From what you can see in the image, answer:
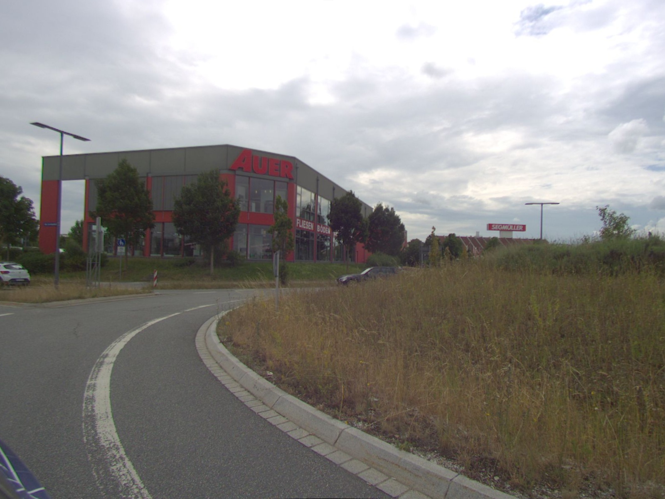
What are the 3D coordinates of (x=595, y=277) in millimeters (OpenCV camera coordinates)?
(4912, 514, 7768)

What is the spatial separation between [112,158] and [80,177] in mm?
4599

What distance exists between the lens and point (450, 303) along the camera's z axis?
24.8 feet

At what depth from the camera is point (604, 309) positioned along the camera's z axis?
5722mm

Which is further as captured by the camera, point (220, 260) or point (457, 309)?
point (220, 260)

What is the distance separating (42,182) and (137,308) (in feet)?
140

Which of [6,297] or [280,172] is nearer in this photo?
[6,297]

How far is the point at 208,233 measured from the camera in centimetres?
3107

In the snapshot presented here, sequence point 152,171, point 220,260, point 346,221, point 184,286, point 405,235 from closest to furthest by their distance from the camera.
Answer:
point 184,286 < point 220,260 < point 346,221 < point 152,171 < point 405,235

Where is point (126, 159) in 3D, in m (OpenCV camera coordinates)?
(-17.28, -7.35, 34.66)

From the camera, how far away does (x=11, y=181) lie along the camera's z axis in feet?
124

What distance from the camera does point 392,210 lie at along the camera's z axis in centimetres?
6116

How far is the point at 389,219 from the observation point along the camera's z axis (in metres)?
59.1

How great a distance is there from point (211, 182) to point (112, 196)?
7.69 metres

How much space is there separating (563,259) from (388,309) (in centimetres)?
443

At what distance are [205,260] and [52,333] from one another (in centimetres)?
3170

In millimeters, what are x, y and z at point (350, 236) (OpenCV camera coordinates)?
(1695, -1198, 40376)

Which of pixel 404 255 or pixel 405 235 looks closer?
pixel 405 235

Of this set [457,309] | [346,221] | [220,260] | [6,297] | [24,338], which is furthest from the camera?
[346,221]

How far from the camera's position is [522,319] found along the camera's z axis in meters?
6.05

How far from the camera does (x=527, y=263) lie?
33.0 ft

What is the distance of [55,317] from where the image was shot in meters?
11.0

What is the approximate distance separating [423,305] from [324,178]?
153ft
